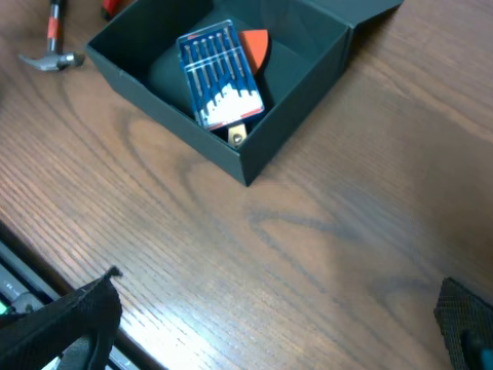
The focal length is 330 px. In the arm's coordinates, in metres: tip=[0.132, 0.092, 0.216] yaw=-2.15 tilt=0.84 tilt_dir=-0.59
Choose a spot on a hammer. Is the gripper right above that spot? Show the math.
Hammer: pixel (55, 61)
Spot straight below the gripper: (272, 320)
Offset right in the image ≈ -0.260 m
Offset up in the image ≈ 0.283 m
Image right, in the arm's axes = (cos(yaw), sin(yaw)) = (cos(-2.15), sin(-2.15)) = (-0.547, -0.837)
Image up, in the arm's axes = (-sin(yaw), cos(yaw)) = (0.837, -0.547)
Move = offset right × image right + offset up × image up = -0.260 × (-0.547, -0.837) + 0.283 × (0.837, -0.547) = (0.379, 0.063) m
Goal = tip + move = (0.132, 0.092) + (0.379, 0.063) = (0.511, 0.155) m
Length of the move = √(0.379² + 0.063²) = 0.384 m
Lined up (within 0.02 m)? 0.384 ≥ 0.02, so no
